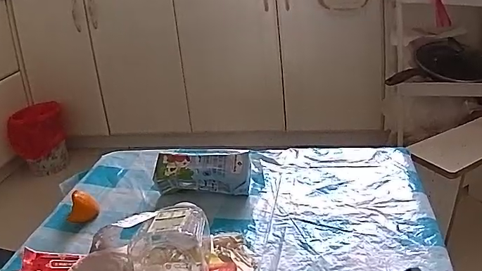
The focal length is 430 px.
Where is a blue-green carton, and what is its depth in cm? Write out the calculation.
Location: (203, 172)
Opposite edges: (153, 174), (249, 174)
Apparent size = 249 - 153 = 96 px
Physical size ≈ 12.7 cm
Depth = focal length · physical size / apparent size = 430 · 12.7 / 96 = 56.9 cm
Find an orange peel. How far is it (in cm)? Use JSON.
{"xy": [81, 208], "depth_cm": 55.0}
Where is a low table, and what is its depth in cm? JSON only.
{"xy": [354, 247], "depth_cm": 44.3}
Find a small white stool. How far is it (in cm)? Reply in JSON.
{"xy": [471, 162], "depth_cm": 89.1}
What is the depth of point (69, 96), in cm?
177.0
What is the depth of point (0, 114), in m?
1.625
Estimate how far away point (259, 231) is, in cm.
49.8
